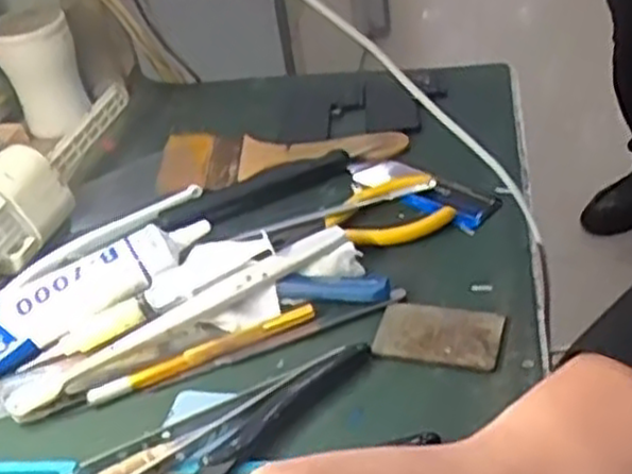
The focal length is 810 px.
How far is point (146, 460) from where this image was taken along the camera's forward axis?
349 mm

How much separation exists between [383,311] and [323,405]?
0.206ft

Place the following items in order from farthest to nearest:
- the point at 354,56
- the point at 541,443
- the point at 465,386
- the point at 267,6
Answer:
the point at 354,56 > the point at 267,6 > the point at 465,386 > the point at 541,443

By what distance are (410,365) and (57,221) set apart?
24.2 cm

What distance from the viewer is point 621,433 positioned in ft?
0.66

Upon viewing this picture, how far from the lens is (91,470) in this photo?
0.36 metres

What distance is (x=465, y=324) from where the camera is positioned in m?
0.40

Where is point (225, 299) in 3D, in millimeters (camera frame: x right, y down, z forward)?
(-46, 32, 421)

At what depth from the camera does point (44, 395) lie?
15.32 inches

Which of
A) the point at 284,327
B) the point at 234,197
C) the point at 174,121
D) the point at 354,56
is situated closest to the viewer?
the point at 284,327

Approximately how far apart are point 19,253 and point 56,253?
0.02 m

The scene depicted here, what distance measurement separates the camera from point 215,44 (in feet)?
4.10

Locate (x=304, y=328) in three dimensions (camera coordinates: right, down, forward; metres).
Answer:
(-0.006, 0.047, 0.415)

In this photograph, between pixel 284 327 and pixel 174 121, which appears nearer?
pixel 284 327

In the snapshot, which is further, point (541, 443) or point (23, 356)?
point (23, 356)

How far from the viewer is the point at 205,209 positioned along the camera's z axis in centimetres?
50.1

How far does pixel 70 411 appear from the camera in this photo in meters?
0.40

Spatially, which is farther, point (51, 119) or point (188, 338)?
point (51, 119)

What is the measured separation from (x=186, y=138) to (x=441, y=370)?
269 mm

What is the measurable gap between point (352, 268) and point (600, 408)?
9.35 inches

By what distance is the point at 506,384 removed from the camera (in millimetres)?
365

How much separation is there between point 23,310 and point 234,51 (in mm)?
889

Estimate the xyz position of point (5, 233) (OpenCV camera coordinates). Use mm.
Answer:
(-178, -2, 477)
